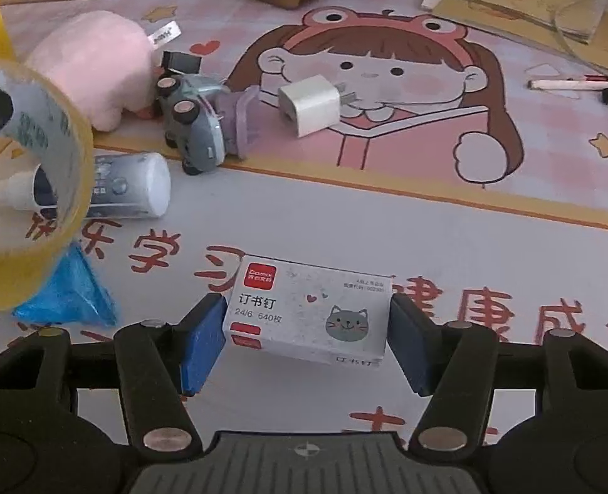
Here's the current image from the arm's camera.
please estimate depth for point 489,151
[centimeters]
25.6
i need the depth for point 302,21
[centimeters]
36.8
Where along the depth axis is point 164,393, counting from the camera? [centimeters]
7.2
For the log: distance between point 345,408 and point 163,39? [centimeters]
23.9
